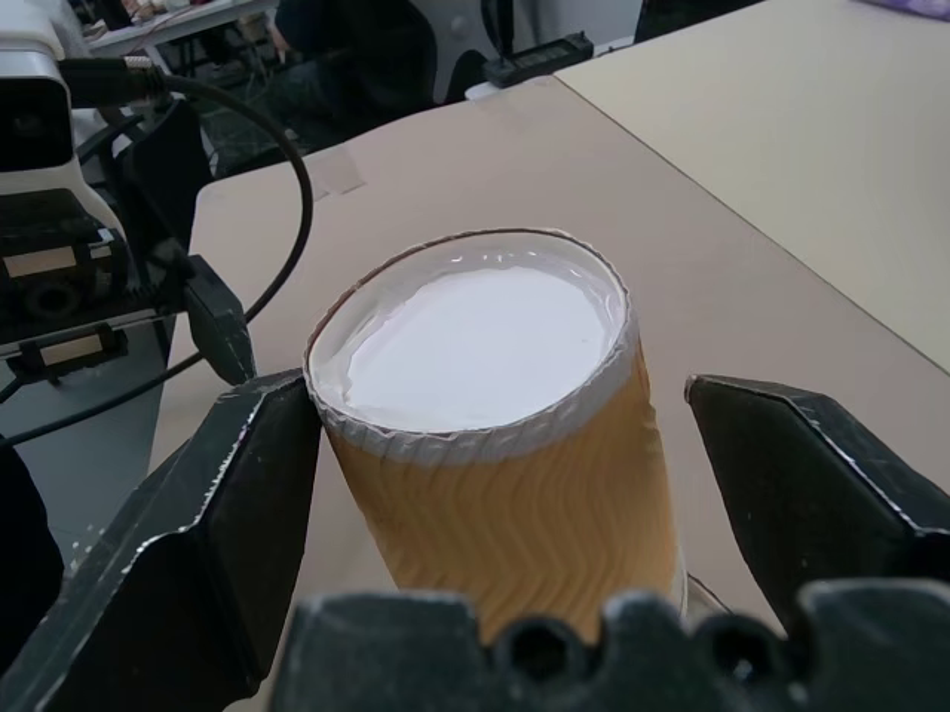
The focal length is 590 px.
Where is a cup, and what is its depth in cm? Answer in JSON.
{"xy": [477, 374], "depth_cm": 8.9}
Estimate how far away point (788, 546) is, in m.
0.074
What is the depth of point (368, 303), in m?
0.114
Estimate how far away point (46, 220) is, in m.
0.191
